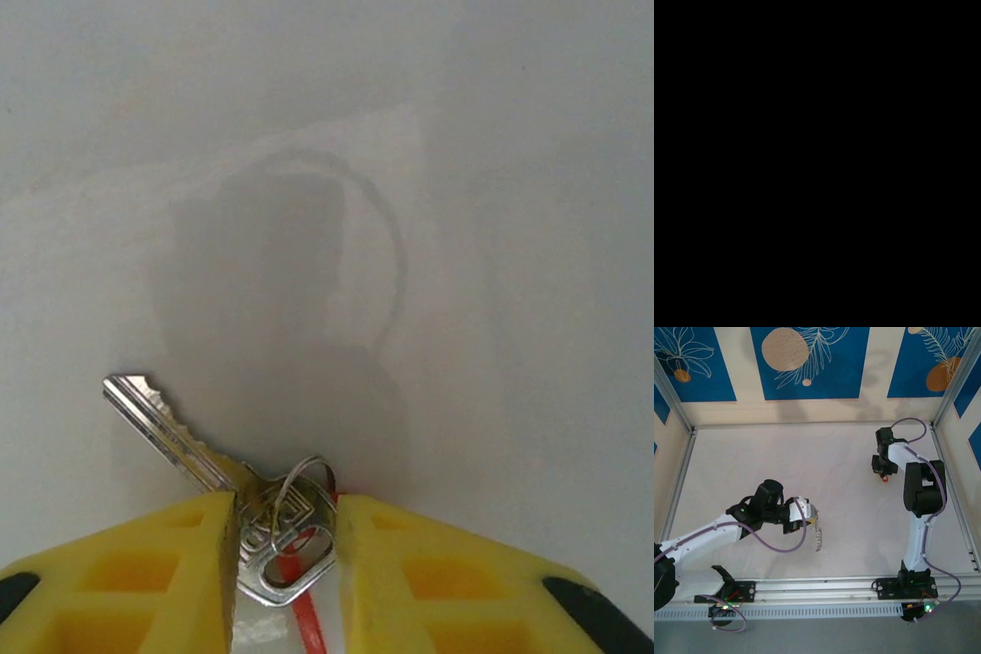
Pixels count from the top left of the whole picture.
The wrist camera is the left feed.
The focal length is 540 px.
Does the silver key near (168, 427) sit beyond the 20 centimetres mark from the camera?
Nope.

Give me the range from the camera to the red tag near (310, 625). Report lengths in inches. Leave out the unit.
4.1

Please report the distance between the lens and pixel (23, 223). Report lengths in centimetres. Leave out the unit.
8.7

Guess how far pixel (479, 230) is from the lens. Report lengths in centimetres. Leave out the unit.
9.8

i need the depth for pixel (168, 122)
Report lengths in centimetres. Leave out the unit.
8.7

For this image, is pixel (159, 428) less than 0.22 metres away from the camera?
Yep.

